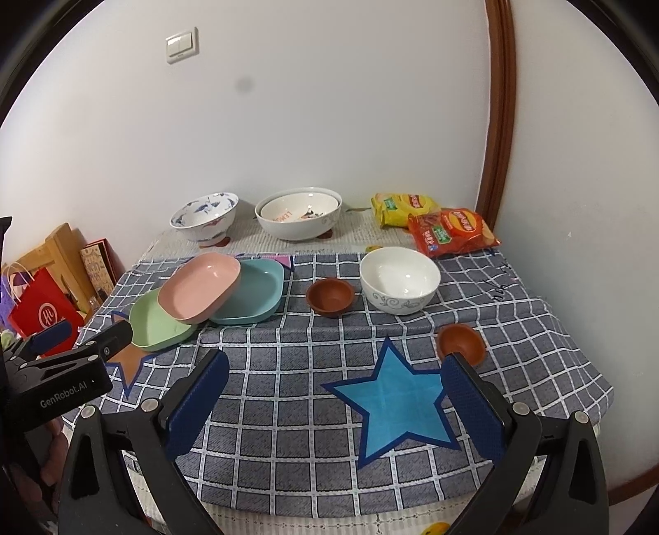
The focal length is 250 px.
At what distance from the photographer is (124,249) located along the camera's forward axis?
0.664m

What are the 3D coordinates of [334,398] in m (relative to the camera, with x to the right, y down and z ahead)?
(-0.001, 0.139, 0.278)

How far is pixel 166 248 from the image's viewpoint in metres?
0.554

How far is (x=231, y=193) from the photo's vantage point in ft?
1.915

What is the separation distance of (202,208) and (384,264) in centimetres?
49.9

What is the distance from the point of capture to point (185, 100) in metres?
0.430

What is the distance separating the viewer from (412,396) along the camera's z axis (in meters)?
0.272

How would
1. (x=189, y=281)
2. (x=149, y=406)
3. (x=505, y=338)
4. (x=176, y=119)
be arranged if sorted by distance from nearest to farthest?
(x=149, y=406) → (x=505, y=338) → (x=189, y=281) → (x=176, y=119)

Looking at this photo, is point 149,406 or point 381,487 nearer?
point 149,406

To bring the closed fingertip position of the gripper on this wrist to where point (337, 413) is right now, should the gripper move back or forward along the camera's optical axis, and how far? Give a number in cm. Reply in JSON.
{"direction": "forward", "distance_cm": 13.3}

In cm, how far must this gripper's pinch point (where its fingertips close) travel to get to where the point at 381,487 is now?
19.2

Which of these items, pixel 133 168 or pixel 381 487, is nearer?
pixel 381 487

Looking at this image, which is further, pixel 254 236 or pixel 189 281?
pixel 254 236

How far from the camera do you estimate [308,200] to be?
612 millimetres

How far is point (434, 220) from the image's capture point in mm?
473

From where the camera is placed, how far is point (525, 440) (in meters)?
0.048

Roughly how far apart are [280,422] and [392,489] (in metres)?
0.146

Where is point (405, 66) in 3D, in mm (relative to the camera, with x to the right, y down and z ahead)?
(167, -511, 430)

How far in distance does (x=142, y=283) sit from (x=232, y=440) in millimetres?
409

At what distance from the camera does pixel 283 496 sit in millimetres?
185

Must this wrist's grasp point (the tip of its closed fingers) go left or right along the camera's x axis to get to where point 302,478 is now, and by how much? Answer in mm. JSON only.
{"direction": "left", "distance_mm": 35}

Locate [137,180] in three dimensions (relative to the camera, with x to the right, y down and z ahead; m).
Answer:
(-0.579, -0.294, 0.536)

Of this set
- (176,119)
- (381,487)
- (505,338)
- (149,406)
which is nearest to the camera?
(149,406)

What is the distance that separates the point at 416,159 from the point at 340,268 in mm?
382

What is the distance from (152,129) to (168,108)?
0.077 meters

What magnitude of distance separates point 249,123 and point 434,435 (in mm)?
692

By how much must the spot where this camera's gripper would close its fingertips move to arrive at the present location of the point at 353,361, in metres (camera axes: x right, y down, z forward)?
(0.022, 0.069, 0.189)
